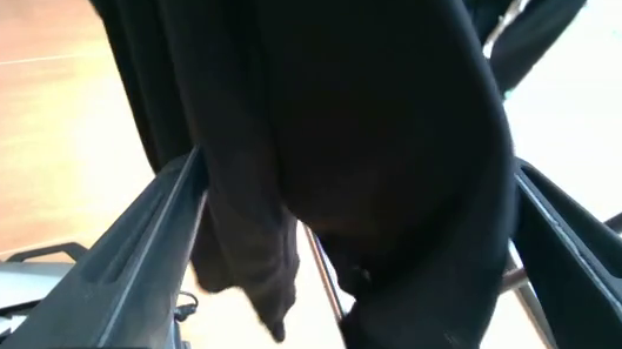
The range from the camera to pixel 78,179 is 130 centimeters.
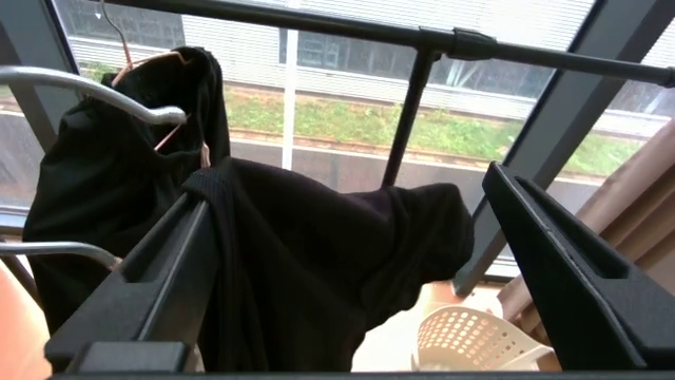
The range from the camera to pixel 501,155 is 132 centimeters.
